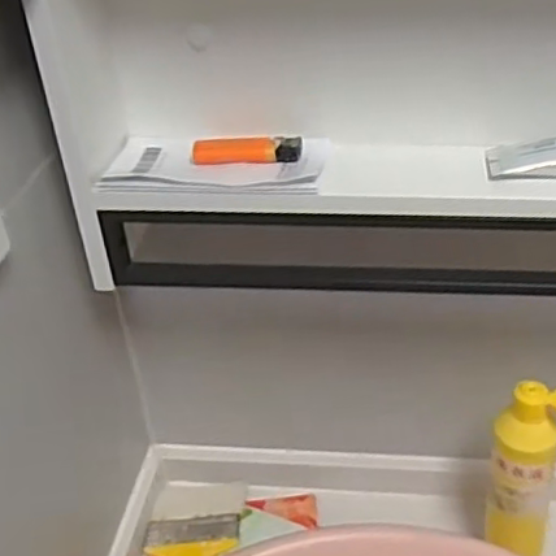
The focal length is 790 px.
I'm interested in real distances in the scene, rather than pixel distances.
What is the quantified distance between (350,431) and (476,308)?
192mm

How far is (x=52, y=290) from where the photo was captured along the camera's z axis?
2.081 feet

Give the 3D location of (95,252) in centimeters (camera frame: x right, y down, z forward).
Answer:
(-13.5, -1.9, 60.1)

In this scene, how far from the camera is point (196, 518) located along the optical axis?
0.810m

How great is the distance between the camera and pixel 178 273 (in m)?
0.649

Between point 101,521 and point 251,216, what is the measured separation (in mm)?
368

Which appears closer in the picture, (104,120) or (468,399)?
(104,120)

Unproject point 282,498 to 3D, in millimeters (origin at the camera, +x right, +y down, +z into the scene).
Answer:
(5, 229, 832)

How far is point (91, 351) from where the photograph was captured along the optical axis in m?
0.723

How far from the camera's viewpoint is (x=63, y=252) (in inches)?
25.48

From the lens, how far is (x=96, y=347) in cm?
73.2

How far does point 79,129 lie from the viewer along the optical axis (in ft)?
1.820

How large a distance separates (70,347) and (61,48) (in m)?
0.264

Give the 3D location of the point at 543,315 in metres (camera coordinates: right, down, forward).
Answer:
(0.277, 0.039, 0.809)

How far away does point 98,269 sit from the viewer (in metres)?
0.611

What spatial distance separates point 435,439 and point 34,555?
422mm

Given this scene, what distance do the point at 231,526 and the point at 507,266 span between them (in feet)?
1.228

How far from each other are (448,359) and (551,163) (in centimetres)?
35.2

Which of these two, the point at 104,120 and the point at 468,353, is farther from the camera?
the point at 468,353

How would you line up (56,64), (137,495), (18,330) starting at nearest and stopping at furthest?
(56,64), (18,330), (137,495)

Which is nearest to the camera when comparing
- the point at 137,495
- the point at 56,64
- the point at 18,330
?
the point at 56,64

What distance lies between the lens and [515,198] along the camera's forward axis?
541 millimetres

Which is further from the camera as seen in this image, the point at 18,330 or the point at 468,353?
the point at 468,353
